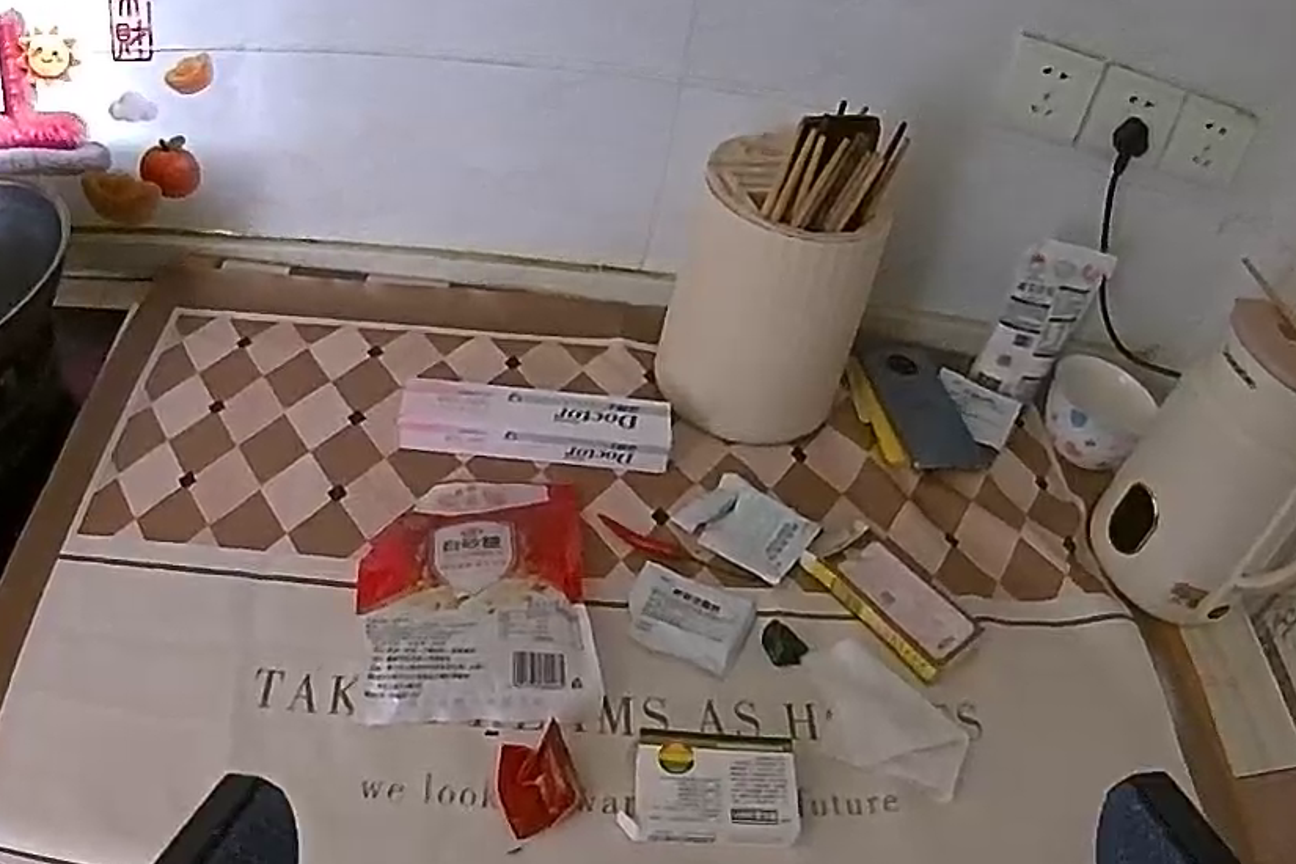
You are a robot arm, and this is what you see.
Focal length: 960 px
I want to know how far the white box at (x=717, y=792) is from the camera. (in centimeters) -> 54.1 centimeters
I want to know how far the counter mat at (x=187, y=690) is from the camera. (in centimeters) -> 51.1 centimeters
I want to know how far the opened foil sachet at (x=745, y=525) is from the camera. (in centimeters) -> 69.0 centimeters
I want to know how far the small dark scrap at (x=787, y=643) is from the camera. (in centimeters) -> 62.1 centimeters
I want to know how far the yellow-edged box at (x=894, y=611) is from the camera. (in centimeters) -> 66.1 centimeters
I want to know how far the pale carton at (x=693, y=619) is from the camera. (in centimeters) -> 62.7 centimeters
